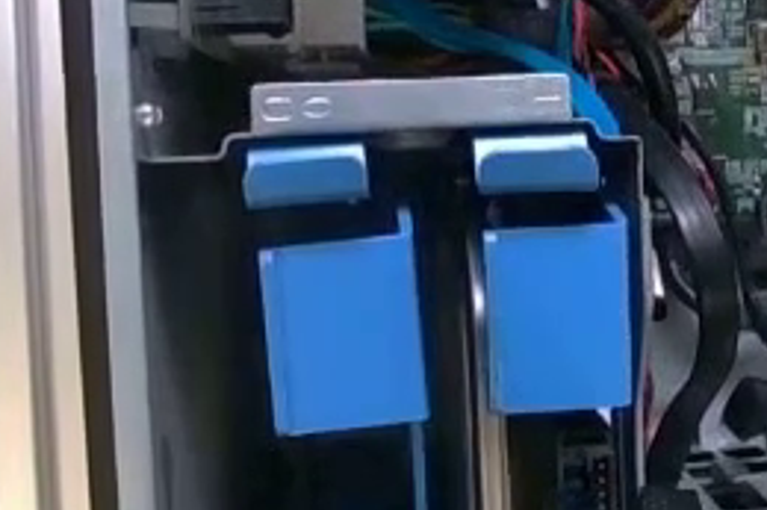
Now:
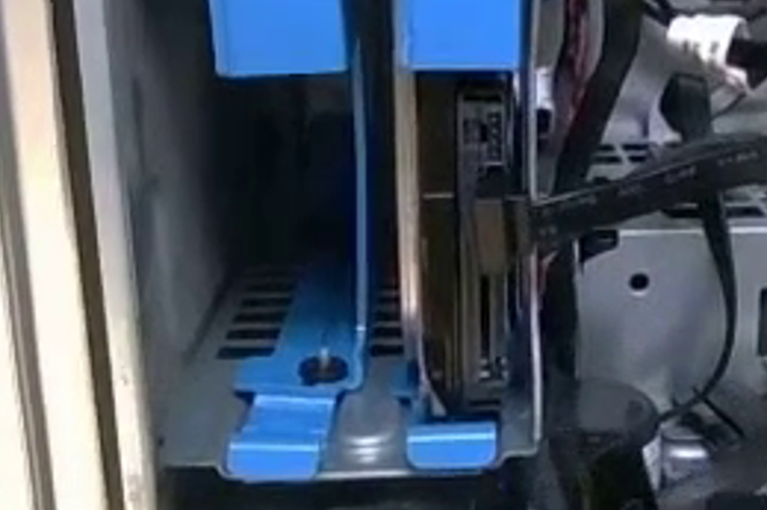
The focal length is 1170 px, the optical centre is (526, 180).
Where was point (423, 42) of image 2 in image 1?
[517, 380]
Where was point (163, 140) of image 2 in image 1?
[191, 503]
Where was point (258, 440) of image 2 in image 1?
out of view
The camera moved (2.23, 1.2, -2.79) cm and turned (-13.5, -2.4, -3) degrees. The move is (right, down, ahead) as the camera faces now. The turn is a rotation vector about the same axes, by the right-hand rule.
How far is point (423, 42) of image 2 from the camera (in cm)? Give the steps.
In image 1: (517, 380)
Lens distortion: small
Corrected for the turn = (517, 380) rotated by (13.5, 2.4, 3) degrees = (563, 103)
Parallax in x = 563 - 423 = 140 px
Pixels from centre = 563 - 526 = 37 px
Depth = (focal length × move right - pixels from centre × move ahead) / parallax = (1170 × 2.23 - 37 × (-2.79)) / 140 = (2609.1 - (-103.23)) / 140 = 2712.33 / 140 = 19.4 cm
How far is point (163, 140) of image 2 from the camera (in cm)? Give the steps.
In image 1: (191, 503)
Lens distortion: small
Corrected for the turn = (191, 503) rotated by (13.5, 2.4, 3) degrees = (245, 202)
Parallax in x = 245 - 163 = 82 px
Pixels from centre = 245 - 526 = -281 px
Depth = (focal length × move right - pixels from centre × move ahead) / parallax = (1170 × 2.23 - (-281) × (-2.79)) / 82 = (2609.1 - 783.99) / 82 = 1825.11 / 82 = 22.3 cm
